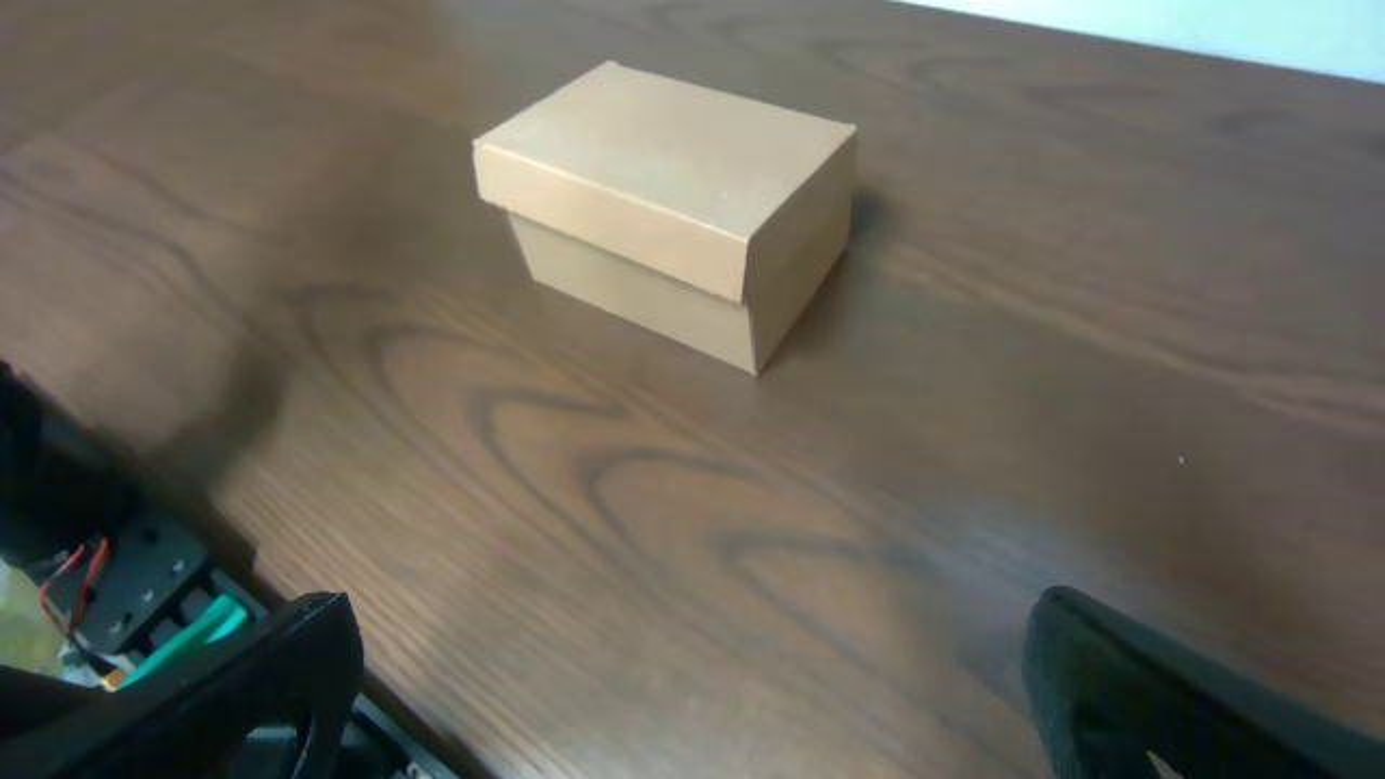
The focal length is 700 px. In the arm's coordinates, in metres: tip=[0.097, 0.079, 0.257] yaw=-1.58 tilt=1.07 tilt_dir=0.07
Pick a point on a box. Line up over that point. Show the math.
Box: pixel (671, 185)
Where the gripper would land: below the picture
Gap right in the picture ≈ -0.032 m
Gap up in the picture ≈ 0.293 m
Picture right, in the arm's axes = (cos(yaw), sin(yaw)) = (cos(-1.58), sin(-1.58)) = (-0.009, -1.000)
Picture up, in the arm's axes = (-sin(yaw), cos(yaw)) = (1.000, -0.009)
Move = gap right × picture right + gap up × picture up = -0.032 × (-0.009, -1.000) + 0.293 × (1.000, -0.009) = (0.293, 0.029) m
Goal = tip + move = (0.097, 0.079) + (0.293, 0.029) = (0.390, 0.108) m
Distance to move = √(0.293² + 0.029²) = 0.294 m
Lined up before moving (within 0.02 m)? 0.294 ≥ 0.02, so no
